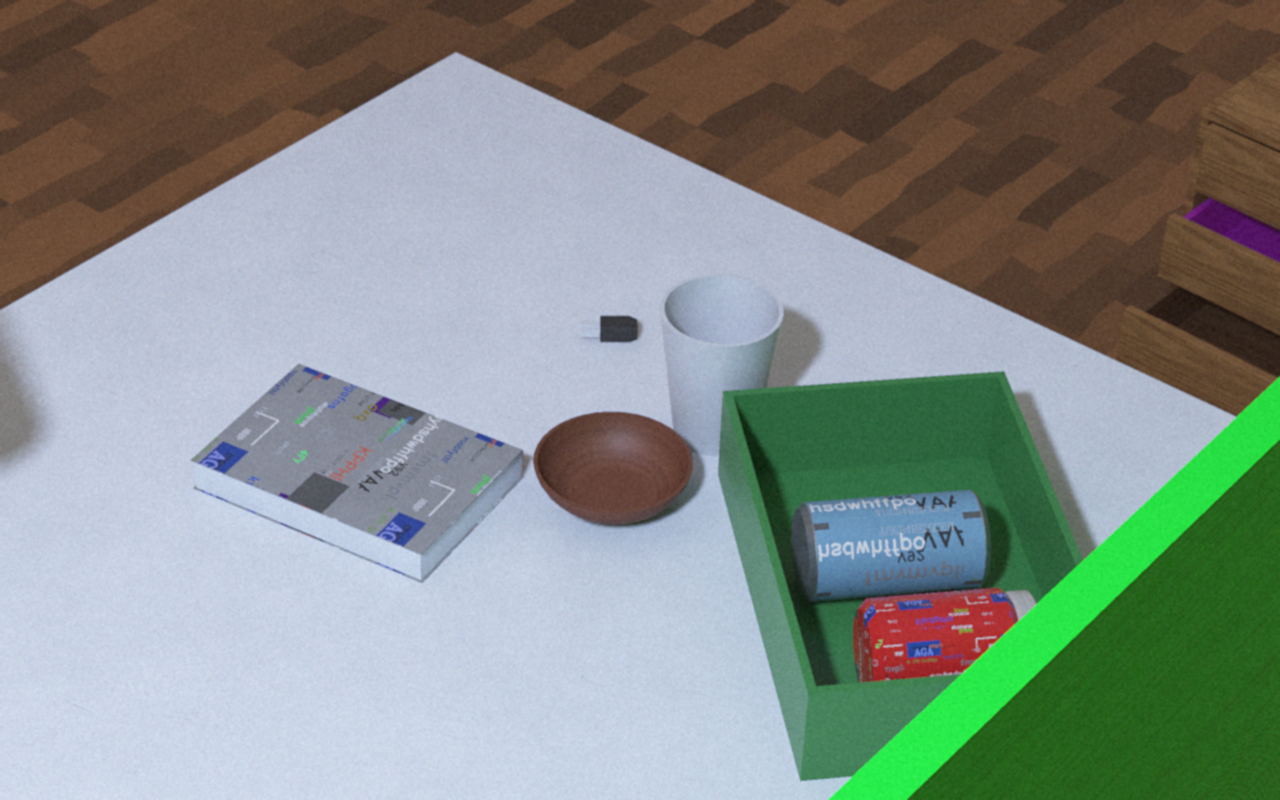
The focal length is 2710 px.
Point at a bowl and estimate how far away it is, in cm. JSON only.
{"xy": [613, 466], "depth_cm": 191.2}
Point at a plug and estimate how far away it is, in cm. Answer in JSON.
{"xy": [611, 329], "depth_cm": 202.5}
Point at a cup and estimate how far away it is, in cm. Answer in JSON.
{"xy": [709, 365], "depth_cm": 186.8}
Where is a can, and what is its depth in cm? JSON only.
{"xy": [890, 545], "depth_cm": 177.1}
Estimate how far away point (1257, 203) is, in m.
3.059
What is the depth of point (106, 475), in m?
1.895
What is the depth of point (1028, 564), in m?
1.843
